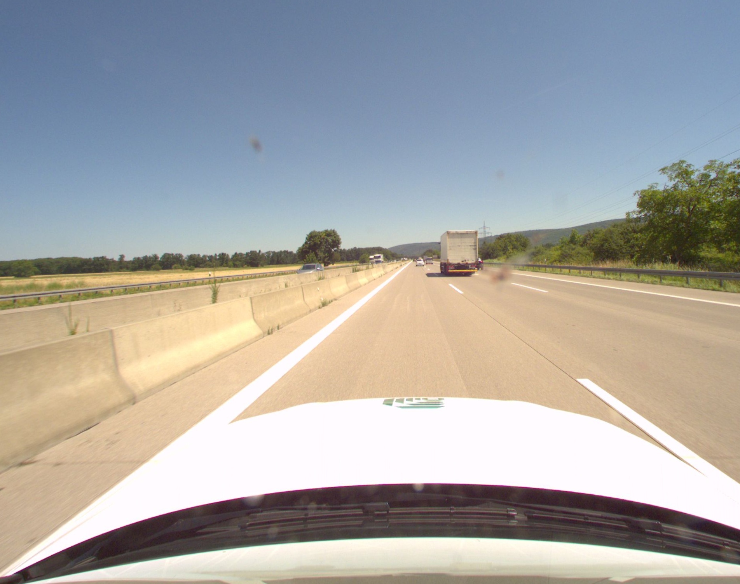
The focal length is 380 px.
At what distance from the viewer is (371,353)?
631 centimetres

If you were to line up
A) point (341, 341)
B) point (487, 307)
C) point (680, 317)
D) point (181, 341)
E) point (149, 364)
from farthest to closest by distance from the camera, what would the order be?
point (487, 307), point (680, 317), point (341, 341), point (181, 341), point (149, 364)

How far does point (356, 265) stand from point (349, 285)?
1613 cm

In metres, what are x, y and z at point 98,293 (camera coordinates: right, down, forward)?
(-21.21, -0.04, 32.38)

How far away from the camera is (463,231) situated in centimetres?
2919

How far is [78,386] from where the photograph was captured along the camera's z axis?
4.10m

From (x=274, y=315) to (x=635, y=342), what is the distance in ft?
24.1

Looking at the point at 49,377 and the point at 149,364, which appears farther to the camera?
the point at 149,364

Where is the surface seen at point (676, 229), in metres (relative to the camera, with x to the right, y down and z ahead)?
(24.50, -4.87, 27.33)

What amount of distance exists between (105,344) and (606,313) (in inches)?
403

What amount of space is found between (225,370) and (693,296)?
15184 mm

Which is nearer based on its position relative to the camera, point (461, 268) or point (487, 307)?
point (487, 307)

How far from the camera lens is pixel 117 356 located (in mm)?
4605

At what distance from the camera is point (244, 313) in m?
7.69

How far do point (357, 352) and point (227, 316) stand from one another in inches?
97.4

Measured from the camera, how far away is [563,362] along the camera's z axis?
17.3 feet

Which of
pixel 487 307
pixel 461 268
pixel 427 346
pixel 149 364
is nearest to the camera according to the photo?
pixel 149 364

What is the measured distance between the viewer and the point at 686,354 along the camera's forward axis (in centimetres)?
534

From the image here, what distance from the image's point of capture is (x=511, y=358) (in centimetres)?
561

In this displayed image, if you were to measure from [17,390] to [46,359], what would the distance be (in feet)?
1.06

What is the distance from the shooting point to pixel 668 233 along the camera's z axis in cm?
2943

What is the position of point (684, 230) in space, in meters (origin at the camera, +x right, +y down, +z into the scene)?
(25.00, -4.76, 27.19)
